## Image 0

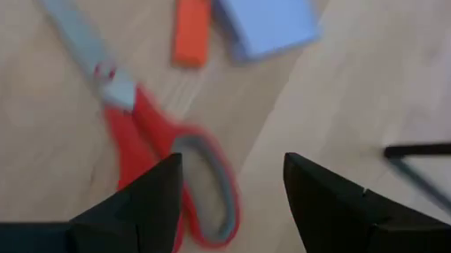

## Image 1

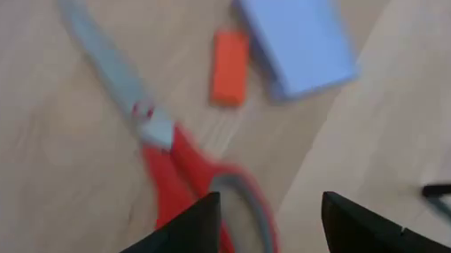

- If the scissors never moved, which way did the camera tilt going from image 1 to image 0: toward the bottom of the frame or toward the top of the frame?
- Toward the bottom of the frame
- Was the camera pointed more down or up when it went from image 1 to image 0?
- Down
